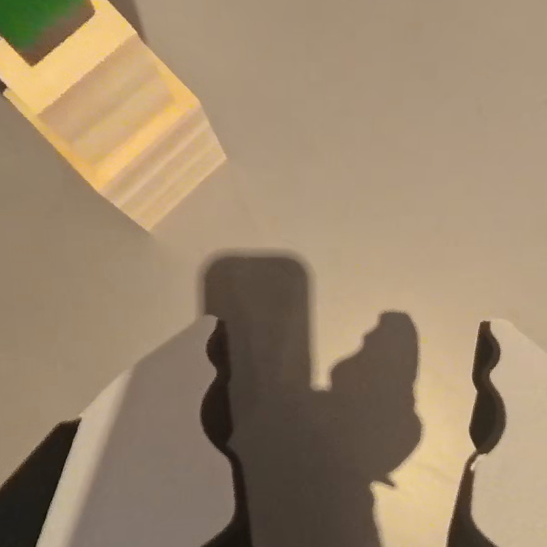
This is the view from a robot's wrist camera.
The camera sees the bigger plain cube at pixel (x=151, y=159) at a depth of 0.214 m.
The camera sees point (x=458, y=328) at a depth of 0.226 m.
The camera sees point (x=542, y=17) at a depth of 0.254 m.
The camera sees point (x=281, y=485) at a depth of 0.221 m.
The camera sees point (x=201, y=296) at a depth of 0.245 m.
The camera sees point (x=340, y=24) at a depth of 0.265 m.
